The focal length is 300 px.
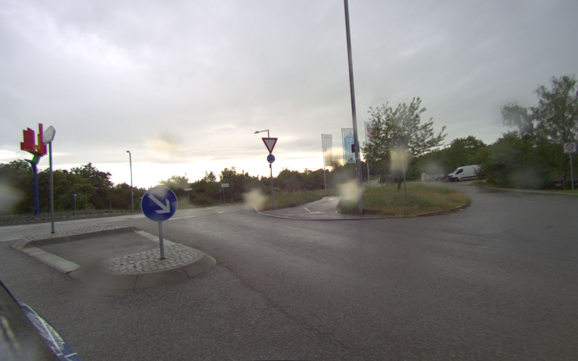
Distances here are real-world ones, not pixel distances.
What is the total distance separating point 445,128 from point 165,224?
806 inches

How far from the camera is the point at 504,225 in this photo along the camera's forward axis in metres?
7.88

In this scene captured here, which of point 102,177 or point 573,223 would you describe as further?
point 102,177

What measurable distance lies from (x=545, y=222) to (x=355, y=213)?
5226mm

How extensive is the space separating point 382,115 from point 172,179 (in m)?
43.9

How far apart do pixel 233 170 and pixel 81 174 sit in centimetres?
2709

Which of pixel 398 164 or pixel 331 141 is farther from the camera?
pixel 331 141

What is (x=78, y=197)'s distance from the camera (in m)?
42.6

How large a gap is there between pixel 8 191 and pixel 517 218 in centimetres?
5880

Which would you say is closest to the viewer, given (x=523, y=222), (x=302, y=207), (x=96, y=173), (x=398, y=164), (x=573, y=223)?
(x=573, y=223)

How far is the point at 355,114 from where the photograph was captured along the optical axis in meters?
10.5

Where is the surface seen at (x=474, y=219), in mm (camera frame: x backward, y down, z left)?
(-9097, 1185, -5743)

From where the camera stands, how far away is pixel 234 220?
10732 mm

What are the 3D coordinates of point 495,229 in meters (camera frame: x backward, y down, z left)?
(-7.54, 1.21, -5.30)

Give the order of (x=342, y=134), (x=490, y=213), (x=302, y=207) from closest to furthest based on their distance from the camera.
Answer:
(x=490, y=213)
(x=302, y=207)
(x=342, y=134)

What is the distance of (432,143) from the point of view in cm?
2128

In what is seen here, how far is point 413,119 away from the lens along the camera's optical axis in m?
22.7

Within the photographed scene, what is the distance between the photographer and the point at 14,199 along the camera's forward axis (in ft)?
147

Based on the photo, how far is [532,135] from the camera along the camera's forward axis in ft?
114

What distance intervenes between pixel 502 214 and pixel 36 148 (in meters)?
29.0

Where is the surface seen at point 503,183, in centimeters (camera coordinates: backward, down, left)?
(-3207, 47, -2342)

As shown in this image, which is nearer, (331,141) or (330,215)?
(330,215)

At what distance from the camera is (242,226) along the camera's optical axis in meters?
9.46
